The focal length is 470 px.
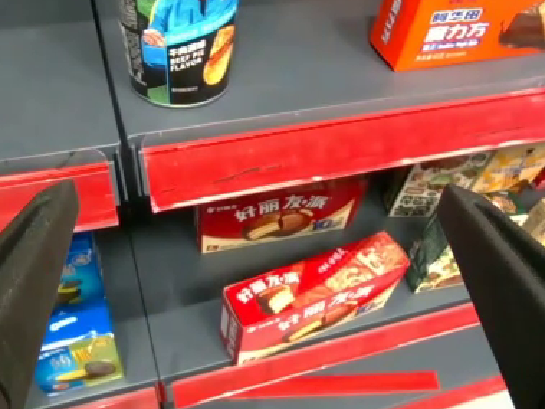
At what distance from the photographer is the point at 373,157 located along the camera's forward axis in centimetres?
36.4

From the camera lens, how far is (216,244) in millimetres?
730

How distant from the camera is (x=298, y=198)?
0.708 m

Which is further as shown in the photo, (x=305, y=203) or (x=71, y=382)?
(x=305, y=203)

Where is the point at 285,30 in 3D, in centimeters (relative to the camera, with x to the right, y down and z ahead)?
(0.9, -13.9, 38.2)

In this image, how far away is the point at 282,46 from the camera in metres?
0.367

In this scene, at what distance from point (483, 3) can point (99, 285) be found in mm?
527

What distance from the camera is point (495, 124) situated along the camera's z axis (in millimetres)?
379

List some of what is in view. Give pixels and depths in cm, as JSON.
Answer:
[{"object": "orange box", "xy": [488, 3], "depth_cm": 33.8}]

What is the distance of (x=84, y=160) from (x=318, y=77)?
177 mm

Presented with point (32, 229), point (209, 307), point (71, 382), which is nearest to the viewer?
point (32, 229)

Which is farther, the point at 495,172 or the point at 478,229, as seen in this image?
the point at 495,172

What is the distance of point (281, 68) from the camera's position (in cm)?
35.0

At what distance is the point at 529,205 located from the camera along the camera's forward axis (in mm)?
878

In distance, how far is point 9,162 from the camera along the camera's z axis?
0.255 meters

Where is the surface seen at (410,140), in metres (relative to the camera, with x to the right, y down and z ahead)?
(0.102, -0.048, 0.363)

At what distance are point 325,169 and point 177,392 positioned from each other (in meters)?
0.422

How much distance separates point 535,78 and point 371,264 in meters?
0.327
